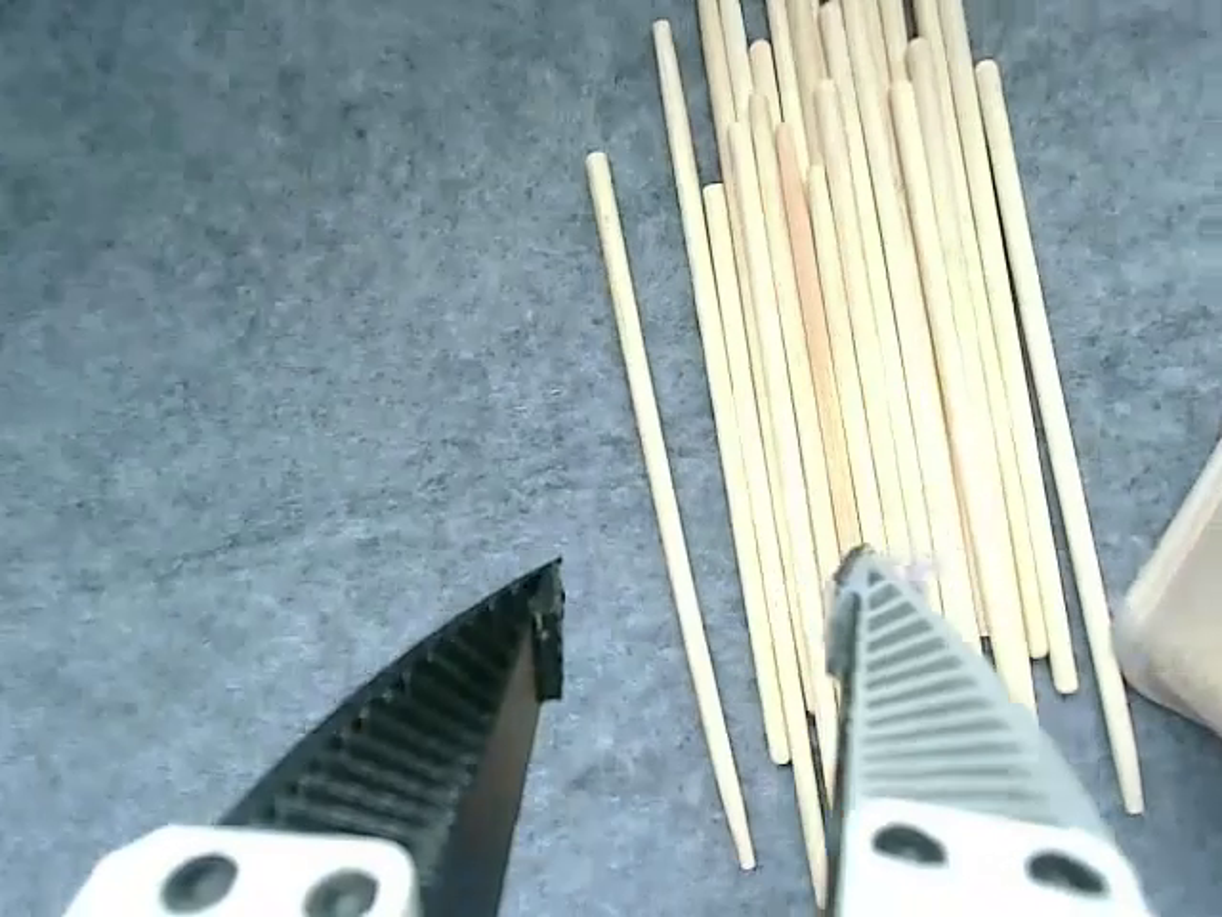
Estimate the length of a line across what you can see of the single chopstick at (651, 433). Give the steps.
Real size ≈ 19.5 cm
Opposite edges: (592, 154), (744, 870)
Apparent size = √((744 - 592)² + (870 - 154)²) = 732 px
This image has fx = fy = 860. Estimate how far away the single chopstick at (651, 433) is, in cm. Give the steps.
Distance from the camera = focal length · real size / apparent size = 860 · 19.5 / 732 = 22.9 cm
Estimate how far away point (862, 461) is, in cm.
21.3
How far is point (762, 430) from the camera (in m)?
0.220
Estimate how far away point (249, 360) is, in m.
0.239
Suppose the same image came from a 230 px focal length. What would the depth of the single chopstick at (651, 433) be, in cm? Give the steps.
Distance from the camera = focal length · real size / apparent size = 230 · 19.5 / 732 = 6.1 cm
